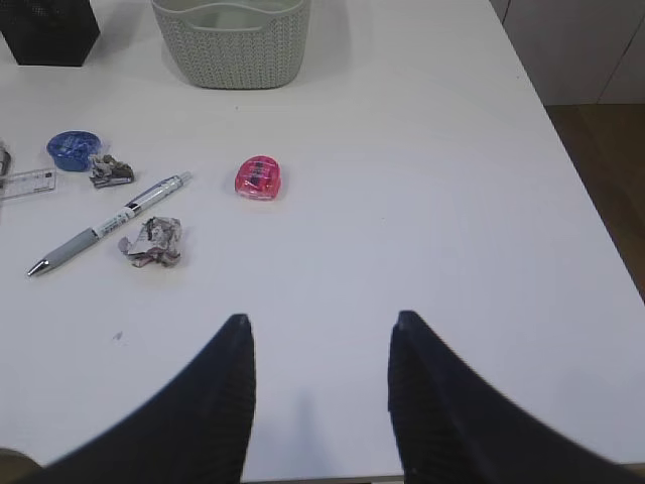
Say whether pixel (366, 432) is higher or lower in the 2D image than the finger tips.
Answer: Lower.
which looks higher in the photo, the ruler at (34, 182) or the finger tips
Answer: The ruler at (34, 182).
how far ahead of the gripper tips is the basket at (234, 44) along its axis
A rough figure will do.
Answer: 40 centimeters.
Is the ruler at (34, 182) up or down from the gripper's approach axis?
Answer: Down.
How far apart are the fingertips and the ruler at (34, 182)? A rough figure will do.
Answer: 40 centimeters.
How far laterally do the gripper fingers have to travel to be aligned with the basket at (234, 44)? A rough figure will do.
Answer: 7 centimeters left.
